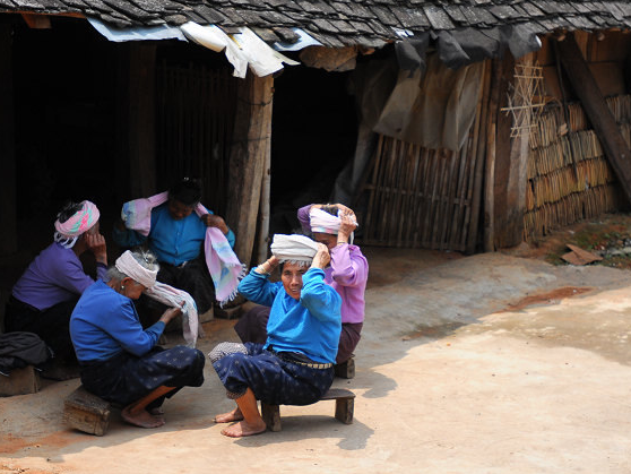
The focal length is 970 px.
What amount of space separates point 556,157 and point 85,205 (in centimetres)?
673

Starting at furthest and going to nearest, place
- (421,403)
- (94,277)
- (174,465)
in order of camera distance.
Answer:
(94,277), (421,403), (174,465)

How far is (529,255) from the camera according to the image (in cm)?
1101

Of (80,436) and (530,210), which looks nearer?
(80,436)

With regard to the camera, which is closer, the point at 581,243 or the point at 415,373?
the point at 415,373

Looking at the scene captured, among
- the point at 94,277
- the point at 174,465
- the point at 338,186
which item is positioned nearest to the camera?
the point at 174,465

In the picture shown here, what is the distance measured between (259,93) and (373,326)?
2.25m

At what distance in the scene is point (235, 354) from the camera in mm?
6044

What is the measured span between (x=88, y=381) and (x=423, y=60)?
14.1ft

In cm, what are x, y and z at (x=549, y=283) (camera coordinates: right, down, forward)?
(240, 48, 1004)

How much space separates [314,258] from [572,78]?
7232 millimetres

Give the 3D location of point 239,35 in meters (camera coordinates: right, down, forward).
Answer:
(-0.58, -1.52, 7.33)

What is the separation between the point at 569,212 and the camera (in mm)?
12294

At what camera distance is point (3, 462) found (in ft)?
19.0

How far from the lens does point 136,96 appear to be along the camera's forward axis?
33.0 feet

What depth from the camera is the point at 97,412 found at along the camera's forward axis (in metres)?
6.25

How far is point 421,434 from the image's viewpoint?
20.2 ft

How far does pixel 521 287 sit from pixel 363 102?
2575 millimetres

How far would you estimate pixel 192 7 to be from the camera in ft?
23.9

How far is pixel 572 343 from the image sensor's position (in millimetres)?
8110

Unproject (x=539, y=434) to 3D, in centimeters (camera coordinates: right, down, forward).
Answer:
(142, 125, 618)

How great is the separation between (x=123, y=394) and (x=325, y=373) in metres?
1.33
